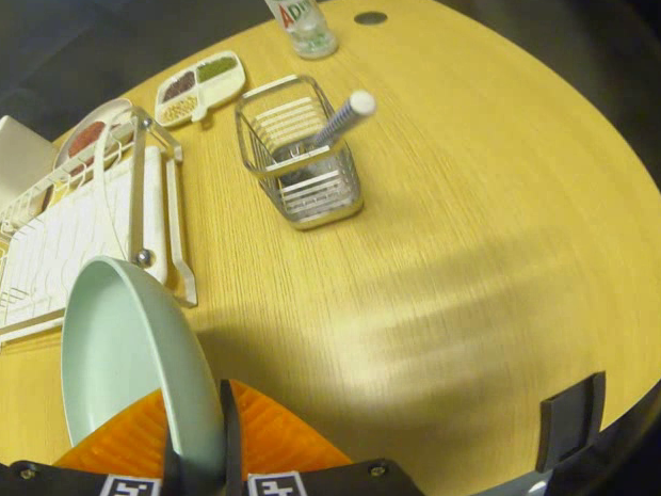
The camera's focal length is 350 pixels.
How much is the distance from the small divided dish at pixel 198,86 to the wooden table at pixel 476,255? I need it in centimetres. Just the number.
46.3

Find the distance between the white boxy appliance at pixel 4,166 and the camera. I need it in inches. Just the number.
15.1

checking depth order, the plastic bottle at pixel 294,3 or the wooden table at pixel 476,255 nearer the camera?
wooden table

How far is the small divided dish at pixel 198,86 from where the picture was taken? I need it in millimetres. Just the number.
456

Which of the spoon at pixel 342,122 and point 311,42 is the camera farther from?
point 311,42

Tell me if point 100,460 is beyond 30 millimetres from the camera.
yes

